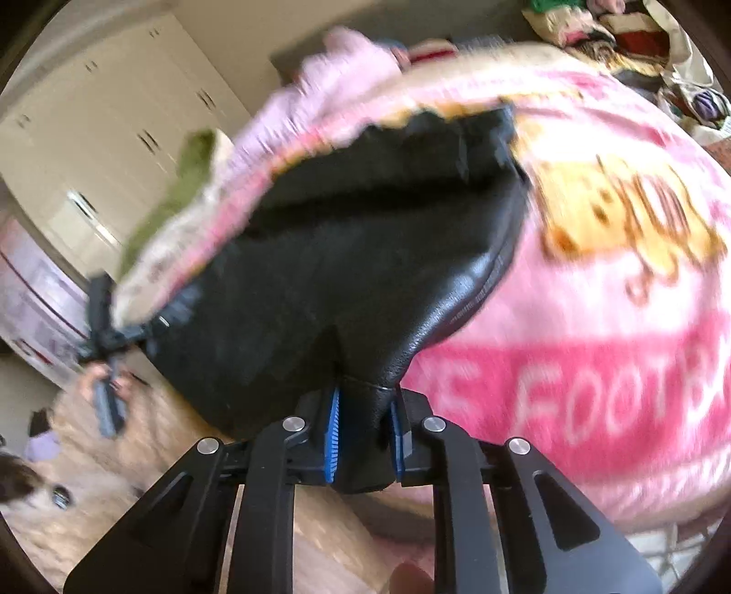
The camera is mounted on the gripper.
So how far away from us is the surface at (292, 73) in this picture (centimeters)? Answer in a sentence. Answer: The depth of the surface at (292, 73) is 174.1 cm.
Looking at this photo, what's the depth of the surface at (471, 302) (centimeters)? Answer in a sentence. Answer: Relative to the camera, the surface at (471, 302) sits at a depth of 12.5 cm.
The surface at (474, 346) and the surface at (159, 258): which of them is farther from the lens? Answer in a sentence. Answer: Given the surface at (474, 346) and the surface at (159, 258), the farther one from the lens is the surface at (159, 258).
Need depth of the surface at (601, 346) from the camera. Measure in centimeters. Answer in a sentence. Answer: Along the camera's viewing axis, the surface at (601, 346) is 12.6 cm out.
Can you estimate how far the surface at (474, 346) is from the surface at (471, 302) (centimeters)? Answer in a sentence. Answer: Measured in 3D, the distance from the surface at (471, 302) to the surface at (474, 346) is 6.2 cm.
